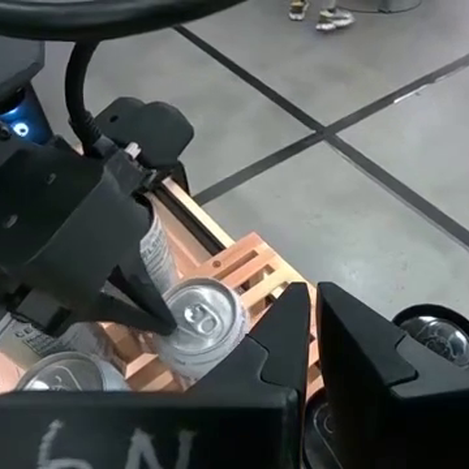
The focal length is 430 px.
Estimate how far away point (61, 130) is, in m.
2.141
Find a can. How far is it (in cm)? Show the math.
Position in the image: (205, 305)
Edge pixels: (158, 355), (236, 293)
Size in pixels = √((236 - 158)² + (355 - 293)²) = 100 px
True size ≈ 6.3 cm
Distance from the camera = focal length · true size / size in pixels = 430 · 6.3 / 100 = 27.1 cm
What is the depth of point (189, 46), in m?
2.702
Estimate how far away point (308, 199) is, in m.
1.861
